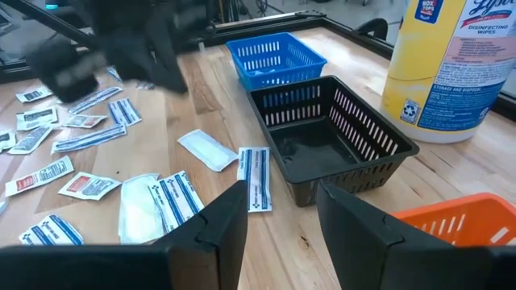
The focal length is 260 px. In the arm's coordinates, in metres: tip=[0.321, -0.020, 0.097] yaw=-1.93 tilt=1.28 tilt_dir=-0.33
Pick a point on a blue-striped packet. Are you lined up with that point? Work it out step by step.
Blue-striped packet: at (253, 155)
Spot straight below the gripper: below the image
Gap right in the image ≈ -0.027 m
Gap up in the image ≈ 0.150 m
Image right, in the arm's axes = (cos(yaw), sin(yaw)) = (cos(-1.93), sin(-1.93)) = (-0.352, -0.936)
Image up, in the arm's axes = (-sin(yaw), cos(yaw)) = (0.936, -0.352)
Move = gap right · image right + gap up · image up = -0.027 · (-0.352, -0.936) + 0.150 · (0.936, -0.352) = (0.150, -0.028) m
Target = tip + move = (0.321, -0.020) + (0.150, -0.028) = (0.471, -0.048) m
Length of the move = √(0.150² + (-0.028)²) = 0.153 m
Lined up (within 0.02 m)? 0.153 ≥ 0.02, so no
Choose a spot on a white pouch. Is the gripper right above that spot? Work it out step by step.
White pouch: at (203, 146)
Spot straight below the gripper: below the image
Gap right in the image ≈ -0.087 m
Gap up in the image ≈ 0.175 m
Image right, in the arm's axes = (cos(yaw), sin(yaw)) = (cos(-1.93), sin(-1.93)) = (-0.352, -0.936)
Image up, in the arm's axes = (-sin(yaw), cos(yaw)) = (0.936, -0.352)
Move = gap right · image right + gap up · image up = -0.087 · (-0.352, -0.936) + 0.175 · (0.936, -0.352) = (0.194, 0.020) m
Target = tip + move = (0.321, -0.020) + (0.194, 0.020) = (0.515, 0.000) m
Length of the move = √(0.194² + 0.020²) = 0.195 m
Lined up (within 0.02 m)? 0.195 ≥ 0.02, so no
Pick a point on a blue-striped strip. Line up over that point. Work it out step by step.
Blue-striped strip: at (171, 200)
Spot straight below the gripper: below the image
Gap right in the image ≈ -0.104 m
Gap up in the image ≈ 0.092 m
Image right, in the arm's axes = (cos(yaw), sin(yaw)) = (cos(-1.93), sin(-1.93)) = (-0.352, -0.936)
Image up, in the arm's axes = (-sin(yaw), cos(yaw)) = (0.936, -0.352)
Move = gap right · image right + gap up · image up = -0.104 · (-0.352, -0.936) + 0.092 · (0.936, -0.352) = (0.123, 0.065) m
Target = tip + move = (0.321, -0.020) + (0.123, 0.065) = (0.444, 0.045) m
Length of the move = √(0.123² + 0.065²) = 0.139 m
Lined up before the move (within 0.02 m)? 0.139 ≥ 0.02, so no
